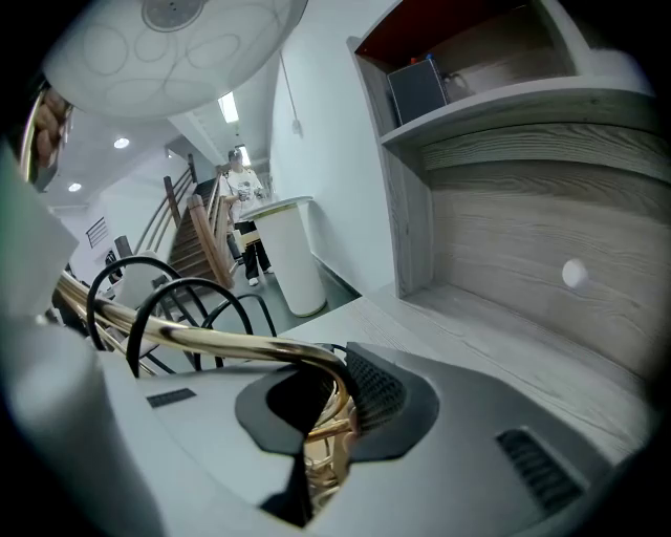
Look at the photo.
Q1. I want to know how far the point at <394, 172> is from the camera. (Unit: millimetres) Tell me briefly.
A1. Around 261 millimeters.

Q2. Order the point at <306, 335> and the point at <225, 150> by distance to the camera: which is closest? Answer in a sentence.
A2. The point at <306, 335> is closer.

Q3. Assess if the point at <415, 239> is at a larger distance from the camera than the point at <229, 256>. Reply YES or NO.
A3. NO

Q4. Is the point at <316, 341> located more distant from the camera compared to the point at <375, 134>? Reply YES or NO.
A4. YES

